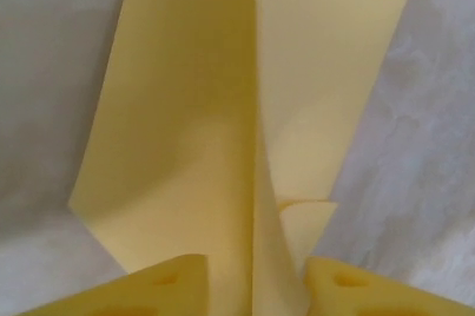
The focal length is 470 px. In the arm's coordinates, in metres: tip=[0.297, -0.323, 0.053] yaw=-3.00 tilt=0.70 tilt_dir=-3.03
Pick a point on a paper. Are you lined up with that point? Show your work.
Paper: at (180, 178)
Spot straight below the gripper: (171, 198)
Gap right in the picture ≈ 0.004 m
Gap up in the picture ≈ 0.005 m
Picture right, in the arm's axes = (cos(yaw), sin(yaw)) = (cos(-3.00), sin(-3.00)) = (-0.990, -0.141)
Picture up, in the arm's axes = (-sin(yaw), cos(yaw)) = (0.141, -0.990)
Move = gap right × picture right + gap up × picture up = 0.004 × (-0.990, -0.141) + 0.005 × (0.141, -0.990) = (-0.003, -0.006) m
New position = tip + move = (0.297, -0.323) + (-0.003, -0.006) = (0.294, -0.329) m
Length of the move = √((-0.003)² + (-0.006)²) = 0.007 m
Lined up (within 0.02 m)? 0.007 < 0.02, so yes
